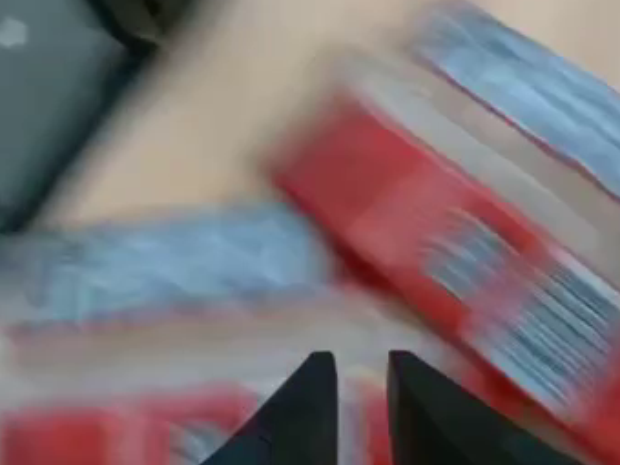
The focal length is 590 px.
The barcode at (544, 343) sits 159 mm from the camera.
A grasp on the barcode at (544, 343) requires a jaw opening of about 26 mm.
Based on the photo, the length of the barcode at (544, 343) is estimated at 37 mm.
